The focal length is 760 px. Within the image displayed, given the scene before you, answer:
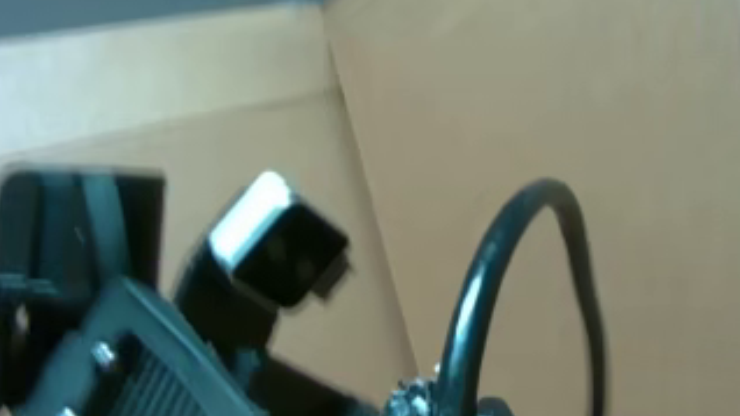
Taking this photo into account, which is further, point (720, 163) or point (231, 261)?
point (720, 163)

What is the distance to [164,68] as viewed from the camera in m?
1.123

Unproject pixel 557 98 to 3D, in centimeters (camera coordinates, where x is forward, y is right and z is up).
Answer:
(64.8, 16.5, 9.6)

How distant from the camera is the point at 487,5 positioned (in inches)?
27.92

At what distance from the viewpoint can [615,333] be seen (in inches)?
25.99

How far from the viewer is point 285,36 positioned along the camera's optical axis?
120.7 centimetres

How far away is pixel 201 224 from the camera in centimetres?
111.7

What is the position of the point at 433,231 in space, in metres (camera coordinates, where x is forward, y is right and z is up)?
(0.947, 0.082, -0.028)

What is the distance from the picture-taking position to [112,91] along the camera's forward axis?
109.2 cm

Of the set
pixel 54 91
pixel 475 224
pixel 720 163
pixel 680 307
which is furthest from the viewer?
pixel 54 91

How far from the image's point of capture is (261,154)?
1165 mm

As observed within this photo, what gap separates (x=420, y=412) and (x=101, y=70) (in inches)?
43.01

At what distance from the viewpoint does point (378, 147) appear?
1047 millimetres

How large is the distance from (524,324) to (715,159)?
34.5 centimetres

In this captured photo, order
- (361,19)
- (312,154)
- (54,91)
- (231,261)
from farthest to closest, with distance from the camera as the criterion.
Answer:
(312,154) > (54,91) > (361,19) > (231,261)

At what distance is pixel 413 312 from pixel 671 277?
53.6 cm

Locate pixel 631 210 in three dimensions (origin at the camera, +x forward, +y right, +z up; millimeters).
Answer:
(597, 214, -2)

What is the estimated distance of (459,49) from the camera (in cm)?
77.8

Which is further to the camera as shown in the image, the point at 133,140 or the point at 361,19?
the point at 133,140

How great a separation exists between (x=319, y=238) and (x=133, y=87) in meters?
0.858

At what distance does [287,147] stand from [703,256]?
0.753 meters

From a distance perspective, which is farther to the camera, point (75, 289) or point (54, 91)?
point (54, 91)

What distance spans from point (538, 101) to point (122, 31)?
68.2cm
